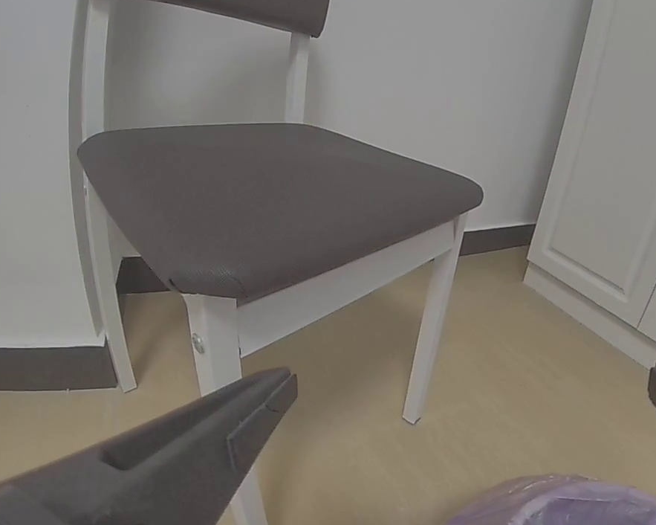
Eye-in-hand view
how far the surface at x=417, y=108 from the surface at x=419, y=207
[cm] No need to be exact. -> 66 centimetres
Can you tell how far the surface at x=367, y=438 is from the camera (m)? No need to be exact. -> 0.63 metres
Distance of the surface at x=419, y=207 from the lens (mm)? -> 358 millimetres
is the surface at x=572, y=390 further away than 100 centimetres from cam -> no
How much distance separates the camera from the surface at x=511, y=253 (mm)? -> 1265 millimetres
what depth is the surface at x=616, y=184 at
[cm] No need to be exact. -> 72 centimetres
